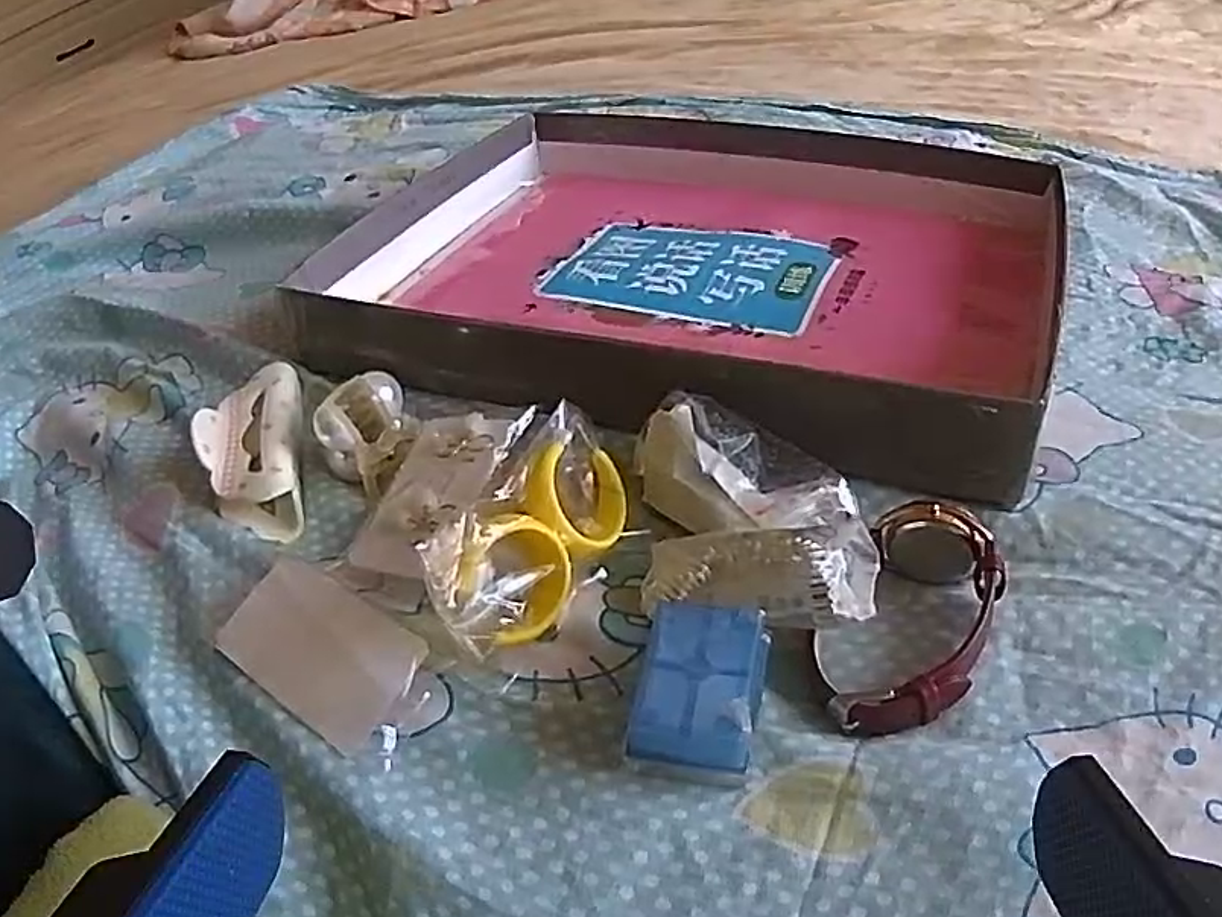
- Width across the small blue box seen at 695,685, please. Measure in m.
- Approximately 0.031 m.
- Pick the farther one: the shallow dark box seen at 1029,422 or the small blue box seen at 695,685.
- The shallow dark box.
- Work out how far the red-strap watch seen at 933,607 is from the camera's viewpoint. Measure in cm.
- Approximately 27.3 cm.
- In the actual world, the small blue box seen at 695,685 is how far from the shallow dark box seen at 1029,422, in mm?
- Approximately 130 mm.
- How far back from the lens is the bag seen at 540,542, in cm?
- Approximately 26.6 cm.
